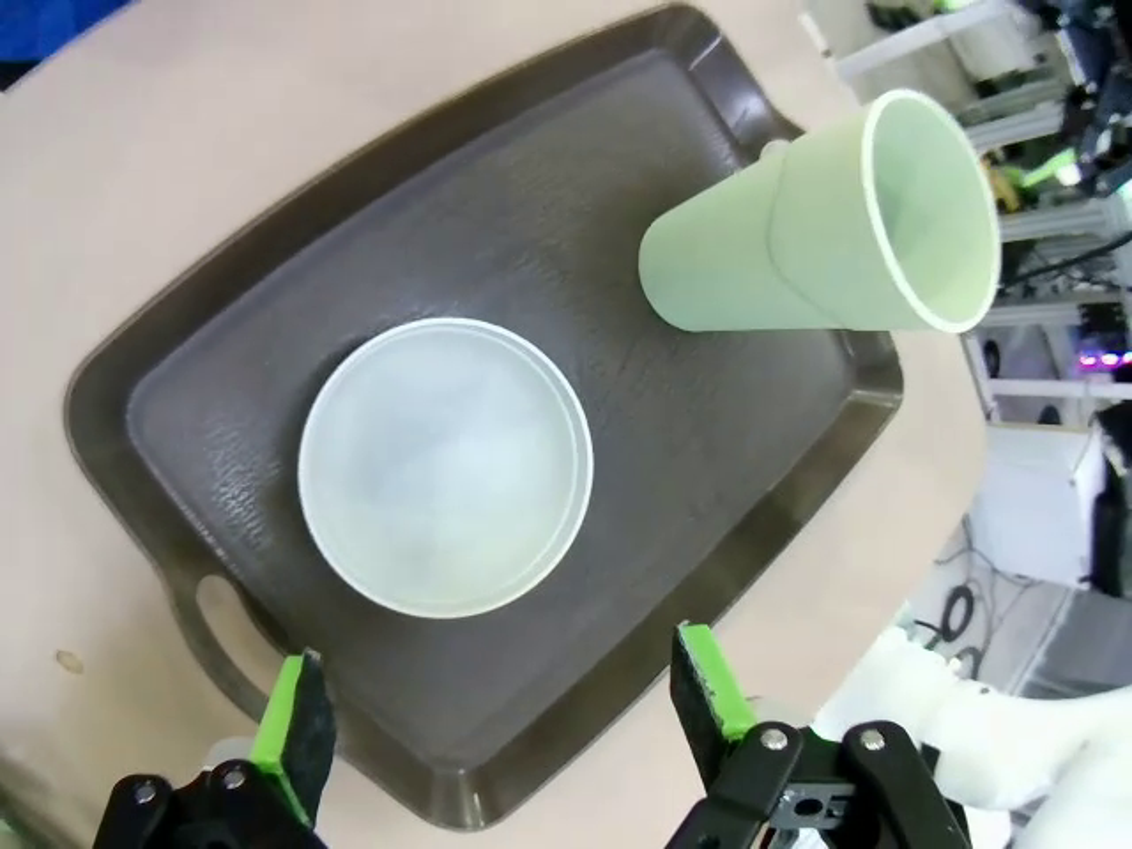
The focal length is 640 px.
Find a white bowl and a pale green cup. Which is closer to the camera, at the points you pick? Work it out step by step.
White bowl: at (446, 451), depth: about 27.9 cm
Pale green cup: at (862, 221), depth: about 17.2 cm
Compare the depths: 17.2 < 27.9
Closer to the camera: pale green cup
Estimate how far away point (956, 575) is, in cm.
188.6
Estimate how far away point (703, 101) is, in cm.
33.2
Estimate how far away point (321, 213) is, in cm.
24.8
